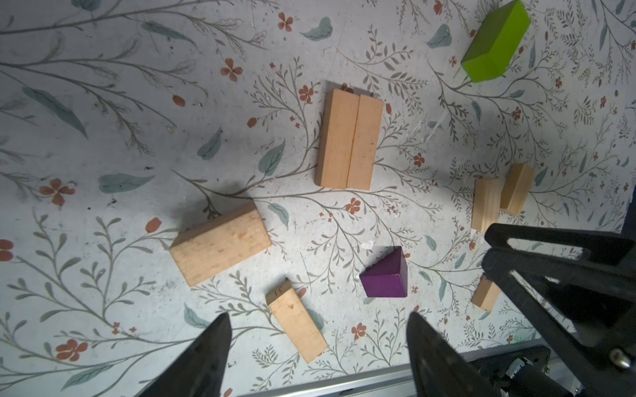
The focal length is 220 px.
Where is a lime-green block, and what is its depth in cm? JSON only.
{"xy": [496, 43], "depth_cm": 21.5}
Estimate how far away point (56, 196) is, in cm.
14.1
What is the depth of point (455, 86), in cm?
24.2
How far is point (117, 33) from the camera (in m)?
0.139
